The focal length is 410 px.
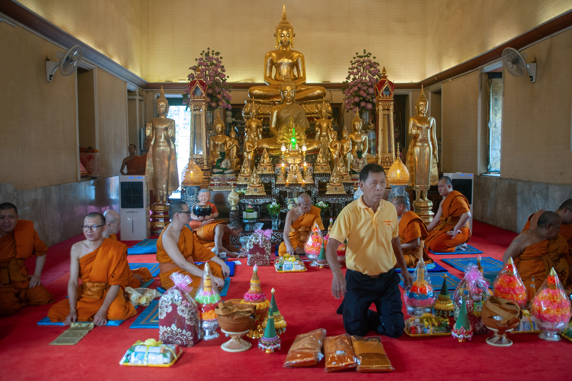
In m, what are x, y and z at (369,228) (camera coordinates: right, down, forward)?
(0.60, 0.27, 2.96)

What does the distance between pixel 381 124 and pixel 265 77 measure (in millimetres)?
3048

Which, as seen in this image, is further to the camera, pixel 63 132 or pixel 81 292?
pixel 63 132

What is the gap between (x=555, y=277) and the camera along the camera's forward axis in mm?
3039

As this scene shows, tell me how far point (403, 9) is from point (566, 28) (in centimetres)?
632

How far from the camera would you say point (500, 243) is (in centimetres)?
619

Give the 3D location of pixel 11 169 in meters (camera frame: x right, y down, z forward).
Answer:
(-3.65, -0.28, 5.48)

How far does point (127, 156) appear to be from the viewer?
9.75m

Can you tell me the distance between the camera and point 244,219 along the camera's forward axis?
6707mm

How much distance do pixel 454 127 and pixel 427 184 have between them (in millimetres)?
2992

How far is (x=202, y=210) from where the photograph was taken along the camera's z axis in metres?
5.03

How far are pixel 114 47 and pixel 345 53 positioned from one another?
5.91 m

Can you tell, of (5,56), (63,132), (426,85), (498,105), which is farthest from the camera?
(426,85)

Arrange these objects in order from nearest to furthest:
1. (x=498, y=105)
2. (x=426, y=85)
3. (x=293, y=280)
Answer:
(x=293, y=280) < (x=498, y=105) < (x=426, y=85)

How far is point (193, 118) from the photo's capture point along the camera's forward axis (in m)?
7.66

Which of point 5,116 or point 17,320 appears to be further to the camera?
point 5,116

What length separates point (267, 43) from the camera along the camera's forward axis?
1123 cm

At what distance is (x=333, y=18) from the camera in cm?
1132

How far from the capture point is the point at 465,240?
225 inches

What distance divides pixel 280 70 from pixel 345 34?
3108 millimetres

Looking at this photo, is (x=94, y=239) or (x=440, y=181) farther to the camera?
(x=440, y=181)

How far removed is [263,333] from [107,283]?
4.84ft

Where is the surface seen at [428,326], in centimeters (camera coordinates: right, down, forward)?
(107, 102, 309)
